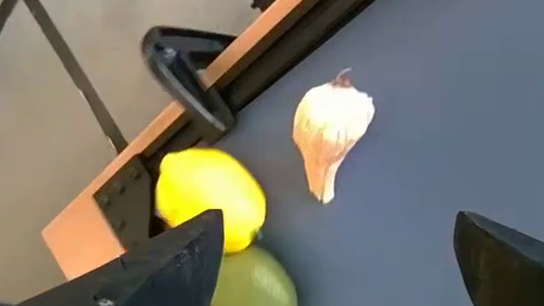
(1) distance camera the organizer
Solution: not in the image
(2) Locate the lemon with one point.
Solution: 210,194
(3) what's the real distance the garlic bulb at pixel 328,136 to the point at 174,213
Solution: 9.7 centimetres
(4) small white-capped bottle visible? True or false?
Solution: false
